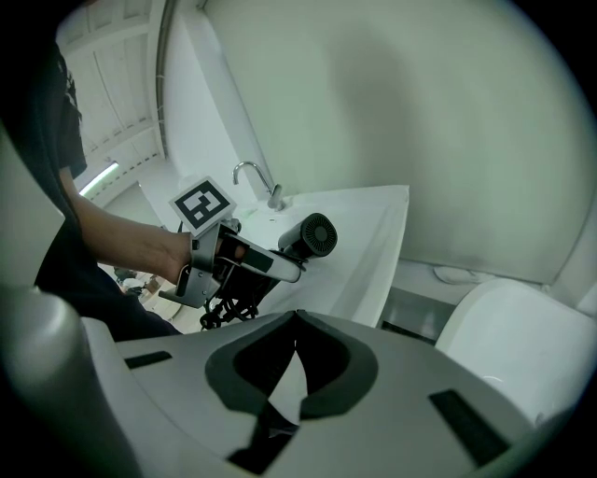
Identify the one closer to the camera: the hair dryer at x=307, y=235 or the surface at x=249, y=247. The surface at x=249, y=247.
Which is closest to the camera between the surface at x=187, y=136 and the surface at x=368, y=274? The surface at x=368, y=274.
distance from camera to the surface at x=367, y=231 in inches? 12.4 inches.
